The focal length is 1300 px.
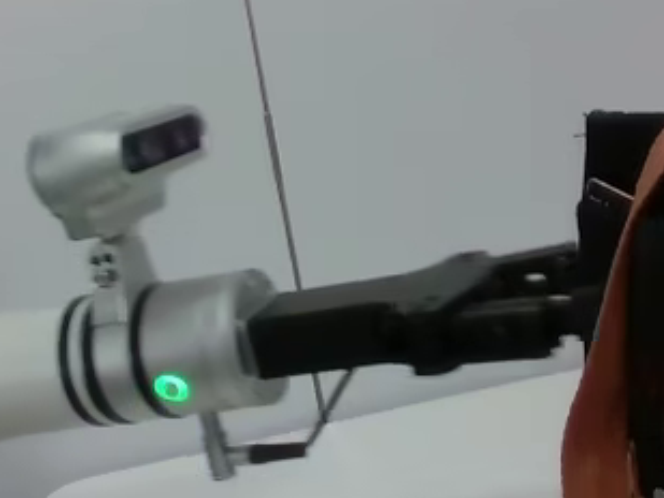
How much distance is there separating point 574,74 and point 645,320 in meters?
0.475

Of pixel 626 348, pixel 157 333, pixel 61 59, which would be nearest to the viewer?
pixel 626 348

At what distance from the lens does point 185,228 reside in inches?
33.81

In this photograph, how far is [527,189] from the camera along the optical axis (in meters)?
0.903

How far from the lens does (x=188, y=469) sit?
34.50 inches

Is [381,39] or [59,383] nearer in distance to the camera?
[59,383]

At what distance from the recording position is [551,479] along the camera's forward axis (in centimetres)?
76.6

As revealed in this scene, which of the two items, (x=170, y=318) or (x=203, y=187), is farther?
(x=203, y=187)

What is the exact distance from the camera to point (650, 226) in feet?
1.446

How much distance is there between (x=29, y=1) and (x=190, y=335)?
329 millimetres

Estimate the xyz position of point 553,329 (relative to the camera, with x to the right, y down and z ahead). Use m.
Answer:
(0.092, 0.033, 0.546)

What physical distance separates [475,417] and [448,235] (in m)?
0.124

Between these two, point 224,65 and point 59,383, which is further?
point 224,65

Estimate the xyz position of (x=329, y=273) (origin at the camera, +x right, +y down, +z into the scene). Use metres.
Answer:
(-0.001, 0.017, 0.883)

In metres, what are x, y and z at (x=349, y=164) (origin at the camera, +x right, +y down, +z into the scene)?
(0.012, -0.057, 0.874)

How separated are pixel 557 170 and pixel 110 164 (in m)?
0.421

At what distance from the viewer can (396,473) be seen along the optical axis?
0.811 metres

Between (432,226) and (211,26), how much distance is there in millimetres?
203

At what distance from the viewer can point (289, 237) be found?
0.874 meters

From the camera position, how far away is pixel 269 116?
0.859m

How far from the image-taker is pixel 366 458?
84.3 centimetres

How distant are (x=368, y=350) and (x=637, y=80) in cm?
42.2

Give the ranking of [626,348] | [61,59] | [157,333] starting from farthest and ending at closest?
1. [61,59]
2. [157,333]
3. [626,348]
